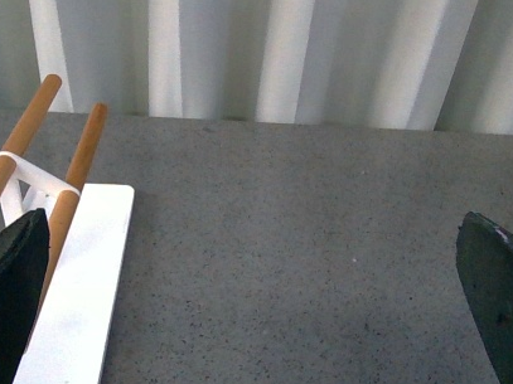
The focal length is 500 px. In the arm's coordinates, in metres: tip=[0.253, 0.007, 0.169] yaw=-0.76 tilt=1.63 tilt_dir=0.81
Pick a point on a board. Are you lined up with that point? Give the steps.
Board: at (71, 307)
Going straight down, the gripper lands: below the image
Offset right in the image ≈ -0.106 m
Offset up in the image ≈ 0.213 m
Image right, in the arm's axes = (cos(yaw), sin(yaw)) = (cos(-0.76), sin(-0.76)) = (0.725, -0.689)
Image up, in the arm's axes = (-sin(yaw), cos(yaw)) = (0.689, 0.725)
Move = offset right × image right + offset up × image up = -0.106 × (0.725, -0.689) + 0.213 × (0.689, 0.725) = (0.070, 0.227) m
Target = tip + move = (0.253, 0.007) + (0.070, 0.227) = (0.323, 0.234) m
Distance to move = √(0.070² + 0.227²) = 0.238 m
Lined up (within 0.02 m)? 0.238 ≥ 0.02, so no
